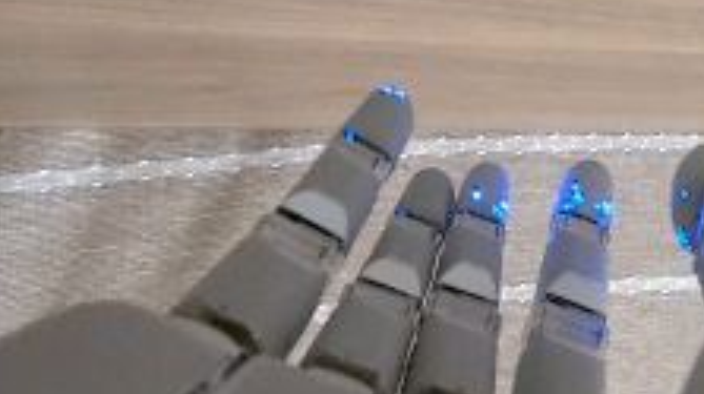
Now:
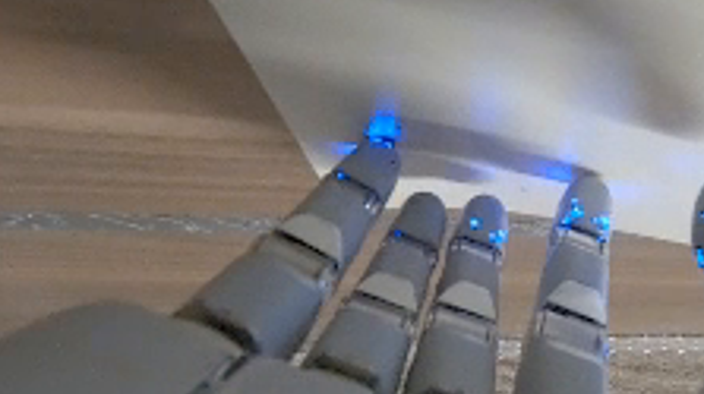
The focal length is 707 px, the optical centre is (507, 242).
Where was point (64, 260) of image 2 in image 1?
out of view
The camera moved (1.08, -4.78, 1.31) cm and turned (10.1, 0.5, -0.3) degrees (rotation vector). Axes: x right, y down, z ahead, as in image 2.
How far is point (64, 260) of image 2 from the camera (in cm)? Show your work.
Same point in image 1: out of view, so can't triangulate
Depth ≈ 28.5 cm
